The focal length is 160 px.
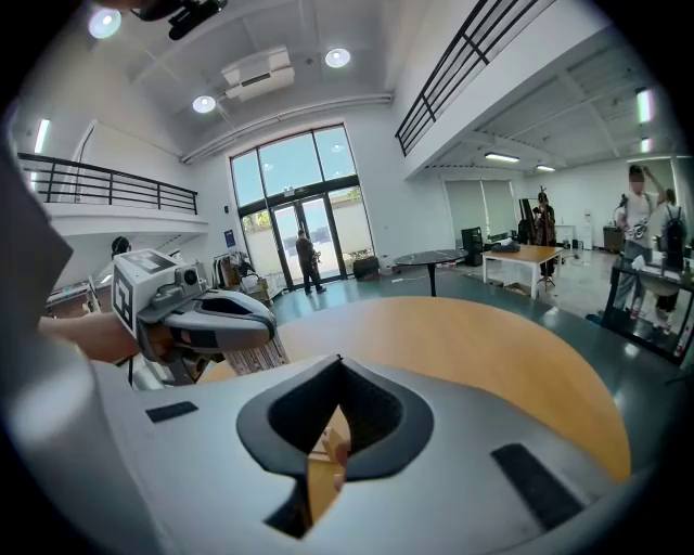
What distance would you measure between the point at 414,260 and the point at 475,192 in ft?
15.152

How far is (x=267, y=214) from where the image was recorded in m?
3.937

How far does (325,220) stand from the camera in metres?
4.055

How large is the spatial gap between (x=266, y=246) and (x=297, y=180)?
76.24 inches

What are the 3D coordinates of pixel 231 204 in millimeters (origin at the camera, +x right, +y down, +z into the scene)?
(-2969, -1957, 3612)

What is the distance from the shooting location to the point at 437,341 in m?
0.353

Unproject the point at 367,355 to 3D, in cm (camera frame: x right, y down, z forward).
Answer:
(5.9, 19.4, 38.8)

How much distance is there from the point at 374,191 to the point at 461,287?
9.509 feet

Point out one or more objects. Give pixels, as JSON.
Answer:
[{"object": "card", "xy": [251, 355]}]

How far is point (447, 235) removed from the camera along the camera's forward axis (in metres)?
3.926

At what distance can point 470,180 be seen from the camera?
3.689 meters

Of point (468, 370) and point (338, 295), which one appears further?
point (338, 295)

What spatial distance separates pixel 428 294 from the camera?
2.348 meters

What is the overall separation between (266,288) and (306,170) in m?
3.136

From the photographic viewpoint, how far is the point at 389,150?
135.47 inches

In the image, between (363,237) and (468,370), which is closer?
(468,370)

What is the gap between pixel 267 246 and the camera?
411.6 cm

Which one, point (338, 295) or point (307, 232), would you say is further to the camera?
point (307, 232)
